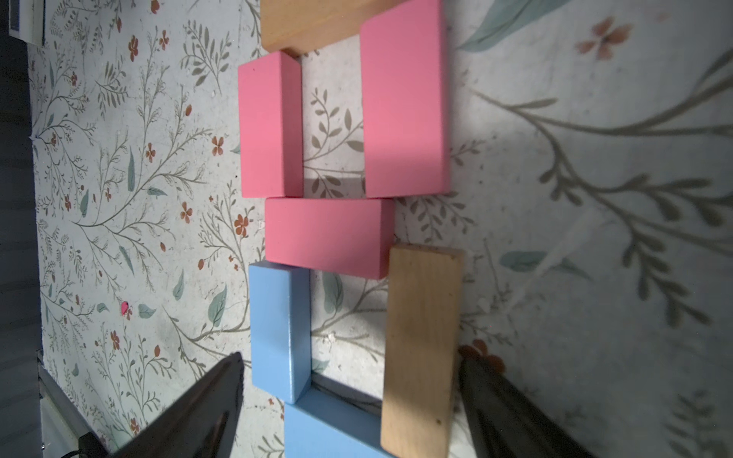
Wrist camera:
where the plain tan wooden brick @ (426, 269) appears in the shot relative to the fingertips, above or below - above
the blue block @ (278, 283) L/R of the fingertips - left
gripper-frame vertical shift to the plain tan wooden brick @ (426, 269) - up 0.04 metres
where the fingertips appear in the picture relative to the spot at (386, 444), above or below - above
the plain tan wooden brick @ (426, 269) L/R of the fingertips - right
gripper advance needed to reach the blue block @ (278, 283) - 0.03 metres
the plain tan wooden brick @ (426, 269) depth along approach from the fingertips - 0.01 metres
